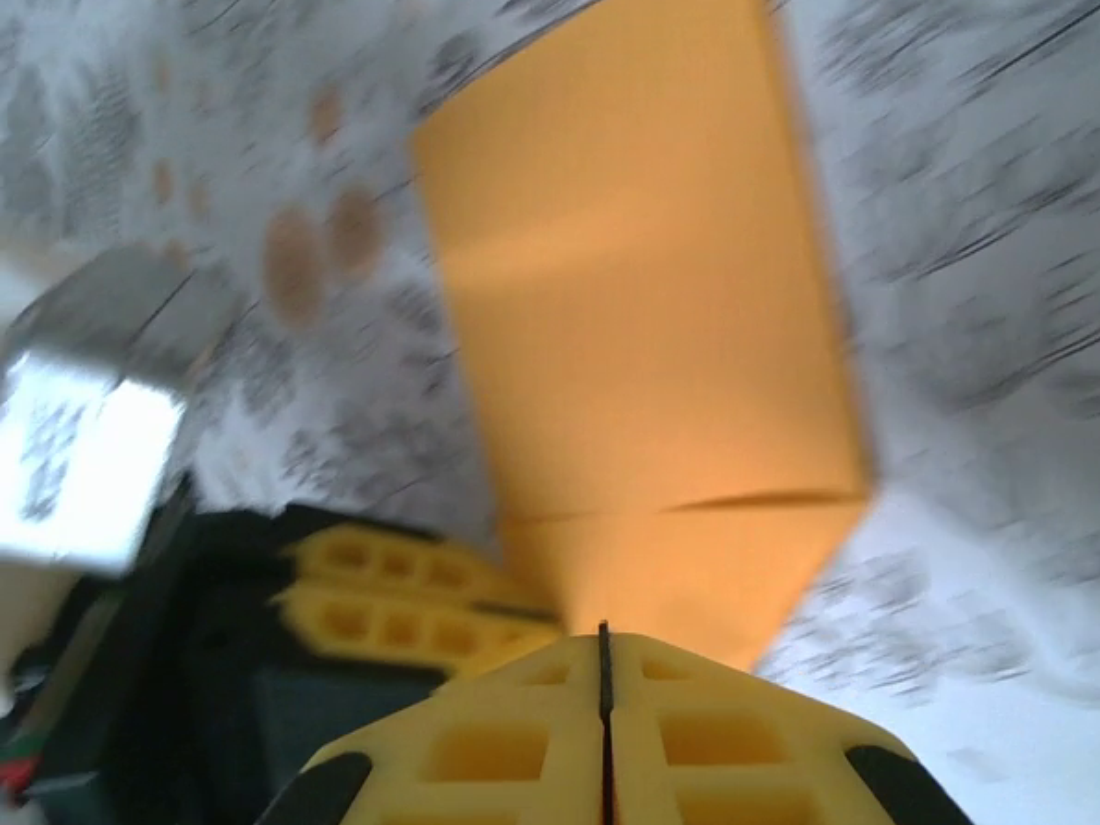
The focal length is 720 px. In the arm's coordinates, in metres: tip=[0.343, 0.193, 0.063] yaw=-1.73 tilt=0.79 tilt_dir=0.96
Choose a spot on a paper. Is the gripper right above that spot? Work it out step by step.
Paper: pixel (647, 302)
Going straight down, the gripper lands at: (794, 558)
Offset right in the picture ≈ -0.033 m
Offset up in the picture ≈ 0.046 m
Picture right, in the arm's axes = (cos(yaw), sin(yaw)) = (cos(-1.73), sin(-1.73)) = (-0.159, -0.987)
Picture up, in the arm's axes = (-sin(yaw), cos(yaw)) = (0.987, -0.159)
Move = offset right * picture right + offset up * picture up = -0.033 * (-0.159, -0.987) + 0.046 * (0.987, -0.159) = (0.051, 0.025) m
Goal = tip + move = (0.343, 0.193) + (0.051, 0.025) = (0.394, 0.218) m
Length of the move = sqrt(0.051^2 + 0.025^2) = 0.057 m
Lined up (within 0.02 m)? 0.057 >= 0.02, so no
